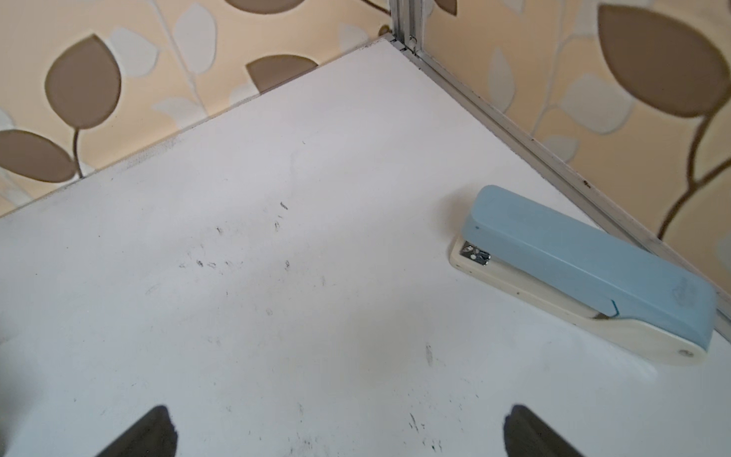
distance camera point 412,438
223 mm.

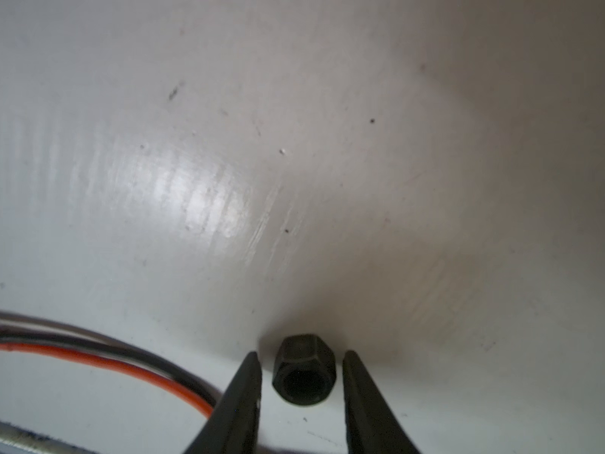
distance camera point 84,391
105 mm.

